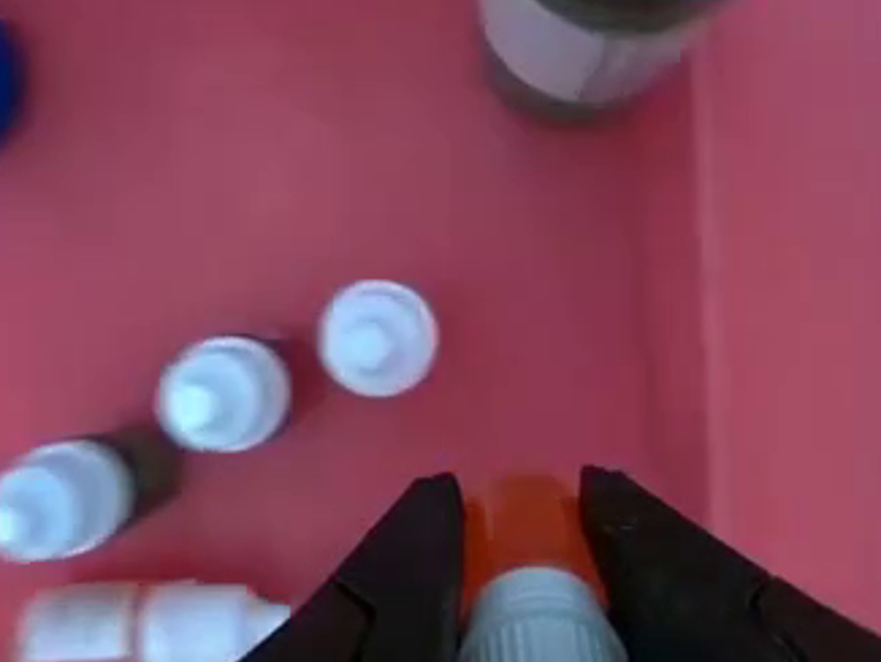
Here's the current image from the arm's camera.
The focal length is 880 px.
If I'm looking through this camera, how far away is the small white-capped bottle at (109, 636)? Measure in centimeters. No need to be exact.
It's roughly 16 centimeters from the lens.

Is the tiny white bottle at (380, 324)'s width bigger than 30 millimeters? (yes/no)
no

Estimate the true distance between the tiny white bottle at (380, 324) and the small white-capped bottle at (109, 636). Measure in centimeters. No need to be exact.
The distance is about 8 centimeters.

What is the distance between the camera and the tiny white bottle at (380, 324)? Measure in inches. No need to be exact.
The depth is 6 inches.

